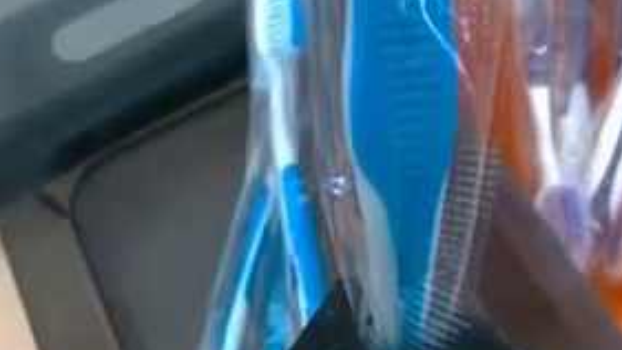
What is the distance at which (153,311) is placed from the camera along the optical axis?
0.260m

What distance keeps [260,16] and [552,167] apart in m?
0.101

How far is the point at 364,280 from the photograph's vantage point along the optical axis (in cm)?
8.7

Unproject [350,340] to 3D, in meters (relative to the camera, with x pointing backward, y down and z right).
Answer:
(-0.083, 0.019, 0.005)

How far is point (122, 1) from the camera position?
242mm

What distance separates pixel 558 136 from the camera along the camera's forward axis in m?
0.222

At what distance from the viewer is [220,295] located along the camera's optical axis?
23.5cm

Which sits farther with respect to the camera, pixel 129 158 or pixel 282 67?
pixel 129 158

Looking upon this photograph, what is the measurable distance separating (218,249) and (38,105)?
3.17 inches

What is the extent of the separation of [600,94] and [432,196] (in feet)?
0.547

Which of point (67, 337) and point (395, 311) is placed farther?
point (67, 337)

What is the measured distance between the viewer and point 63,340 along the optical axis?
22.1 centimetres

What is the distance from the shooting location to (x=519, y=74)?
0.749ft

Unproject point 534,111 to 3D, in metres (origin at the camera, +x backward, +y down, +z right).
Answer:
(-0.224, -0.020, 0.070)

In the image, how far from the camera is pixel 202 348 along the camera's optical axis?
9.48 inches

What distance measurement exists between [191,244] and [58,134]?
6.3cm

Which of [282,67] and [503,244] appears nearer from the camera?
[503,244]

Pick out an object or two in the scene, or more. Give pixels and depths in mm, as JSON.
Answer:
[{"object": "wrapped blue toothbrush", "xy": [410, 109], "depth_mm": 81}]
